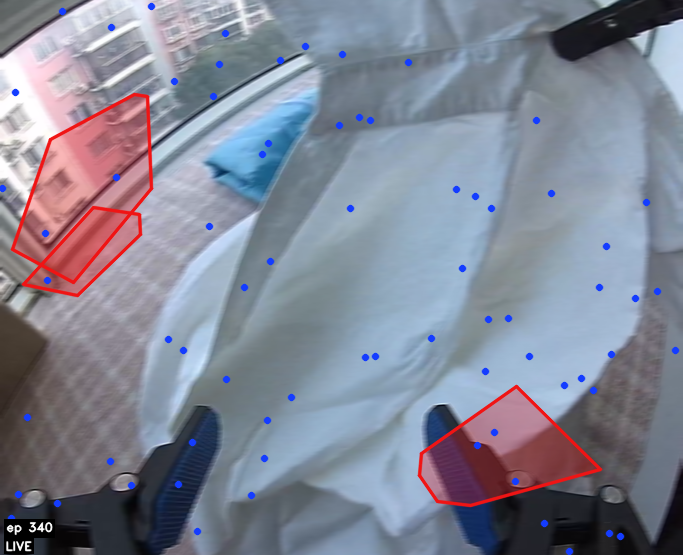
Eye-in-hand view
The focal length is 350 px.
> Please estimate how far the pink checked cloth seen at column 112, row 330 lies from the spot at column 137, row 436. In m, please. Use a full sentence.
The real-world distance between the pink checked cloth seen at column 112, row 330 and the spot at column 137, row 436 is approximately 0.126 m.
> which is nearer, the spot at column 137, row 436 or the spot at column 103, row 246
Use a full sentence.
Looking at the spot at column 137, row 436 and the spot at column 103, row 246, what sits nearer the lens is the spot at column 137, row 436.
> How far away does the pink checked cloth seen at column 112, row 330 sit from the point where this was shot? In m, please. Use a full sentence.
Seen from the camera, the pink checked cloth seen at column 112, row 330 lies at a depth of 0.316 m.
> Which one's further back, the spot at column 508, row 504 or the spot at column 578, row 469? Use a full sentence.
Between the spot at column 508, row 504 and the spot at column 578, row 469, the greater distance from the camera belongs to the spot at column 578, row 469.
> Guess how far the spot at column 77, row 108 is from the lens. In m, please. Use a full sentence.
Looking through the camera, the spot at column 77, row 108 is about 0.355 m away.
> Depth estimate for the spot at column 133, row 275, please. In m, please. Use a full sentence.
The camera sees the spot at column 133, row 275 at a depth of 0.354 m.
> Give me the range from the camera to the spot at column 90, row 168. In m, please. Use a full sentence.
In camera coordinates, the spot at column 90, row 168 has a depth of 0.423 m.
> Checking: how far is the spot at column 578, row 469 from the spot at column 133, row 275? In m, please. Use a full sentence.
Between the spot at column 578, row 469 and the spot at column 133, row 275, the distance is 0.487 m.
